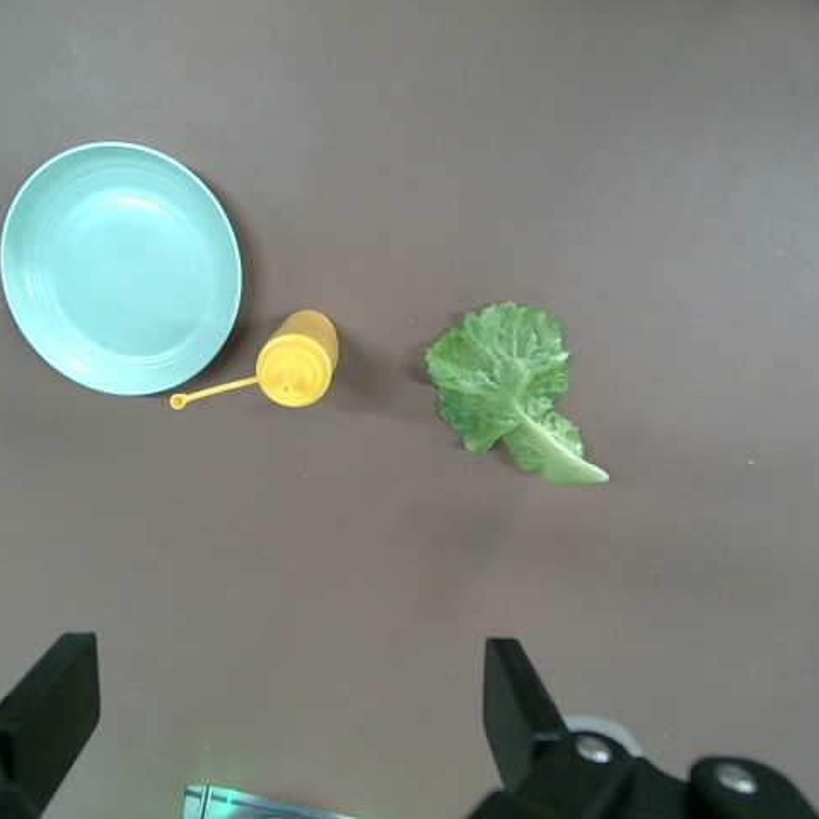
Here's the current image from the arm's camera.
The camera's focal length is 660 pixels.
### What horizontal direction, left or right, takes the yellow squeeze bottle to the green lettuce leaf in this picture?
right

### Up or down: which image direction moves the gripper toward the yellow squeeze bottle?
up

